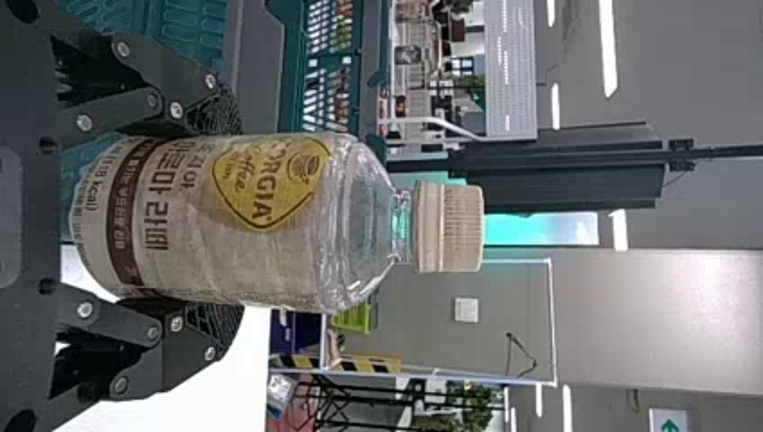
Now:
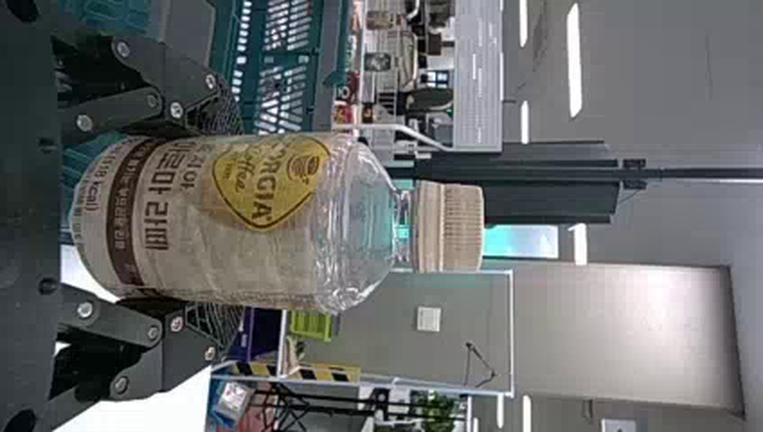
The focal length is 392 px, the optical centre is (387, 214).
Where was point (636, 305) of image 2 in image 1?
[684, 291]
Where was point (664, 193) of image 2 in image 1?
[716, 173]
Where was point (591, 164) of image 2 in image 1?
[633, 147]
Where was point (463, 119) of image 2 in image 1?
[496, 107]
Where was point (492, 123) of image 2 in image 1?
[526, 109]
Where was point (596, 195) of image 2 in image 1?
[640, 178]
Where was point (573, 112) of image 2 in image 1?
[608, 90]
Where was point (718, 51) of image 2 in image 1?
out of view
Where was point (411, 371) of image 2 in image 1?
[451, 362]
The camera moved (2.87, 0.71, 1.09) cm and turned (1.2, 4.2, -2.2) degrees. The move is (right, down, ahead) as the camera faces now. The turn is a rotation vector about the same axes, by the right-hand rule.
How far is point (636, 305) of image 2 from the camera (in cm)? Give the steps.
In image 1: (684, 291)
Lens distortion: small
Without the rotation = (684, 291) rotated by (-1.2, -4.2, 2.2) degrees = (639, 306)
Shift in x = 639 - 636 = 3 px, too small to triangulate
Estimated depth: about 200.9 cm
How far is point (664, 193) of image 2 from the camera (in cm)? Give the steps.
In image 1: (716, 173)
Lens distortion: small
Without the rotation = (716, 173) rotated by (-1.2, -4.2, 2.2) degrees = (670, 195)
Shift in x = 670 - 664 = 6 px, too small to triangulate
Estimated depth: about 258.7 cm
